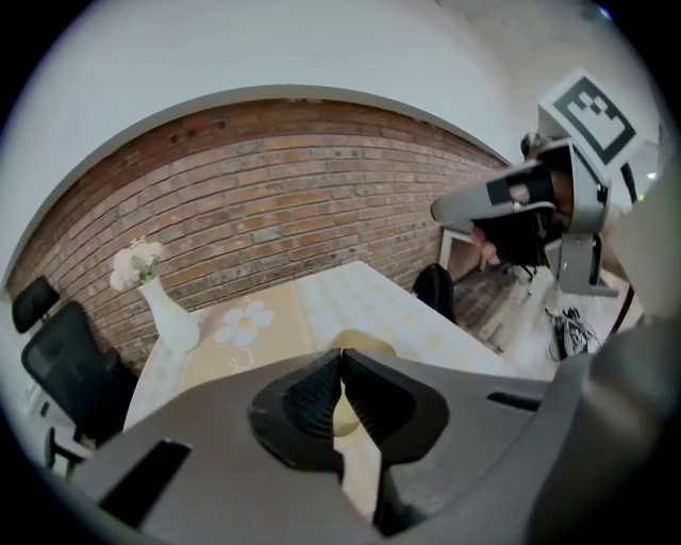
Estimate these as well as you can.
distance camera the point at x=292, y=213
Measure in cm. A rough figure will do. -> I'd estimate 64 centimeters.
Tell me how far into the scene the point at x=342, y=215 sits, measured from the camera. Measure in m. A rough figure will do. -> The depth is 0.73 meters.
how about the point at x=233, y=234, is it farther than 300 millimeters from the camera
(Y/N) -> Y.
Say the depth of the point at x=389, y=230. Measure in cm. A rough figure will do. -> Roughly 89 centimeters.
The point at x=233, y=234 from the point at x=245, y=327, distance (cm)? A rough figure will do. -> Roughly 39 centimeters.
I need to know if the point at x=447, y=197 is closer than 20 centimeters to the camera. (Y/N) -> Y.
